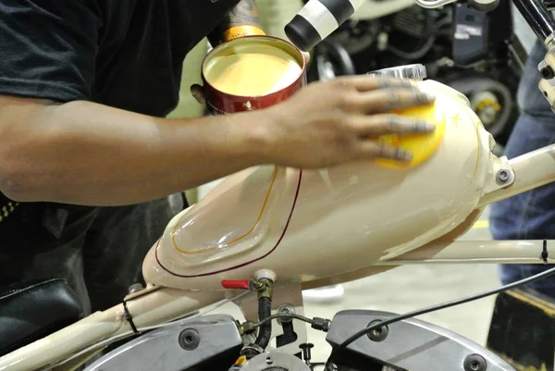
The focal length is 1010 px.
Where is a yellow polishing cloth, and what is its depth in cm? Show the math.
Location: (417, 141)
Opposite edges: (388, 166), (445, 102)
Apparent span = √((445 − 388)² + (166 − 102)²) = 86 px
Actual span ≈ 9.4 cm
Distance = focal length × actual span ÷ apparent span = 1010 × 9.4 ÷ 86 = 110.4 cm
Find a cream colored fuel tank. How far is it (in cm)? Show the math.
Location: (329, 211)
Opposite edges: (143, 269), (496, 158)
Apparent span = √((496 − 143)² + (269 − 158)²) = 370 px
Actual span ≈ 42.7 cm
Distance = focal length × actual span ÷ apparent span = 1010 × 42.7 ÷ 370 = 116.6 cm
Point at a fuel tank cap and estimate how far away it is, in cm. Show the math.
Location: (402, 72)
Opposite edges: (367, 73), (425, 71)
Apparent span = √((425 − 367)² + (73 − 71)²) = 58 px
Actual span ≈ 6.7 cm
Distance = focal length × actual span ÷ apparent span = 1010 × 6.7 ÷ 58 = 116.7 cm
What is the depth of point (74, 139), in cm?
105.6
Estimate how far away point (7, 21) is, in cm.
106.6
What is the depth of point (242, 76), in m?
1.246
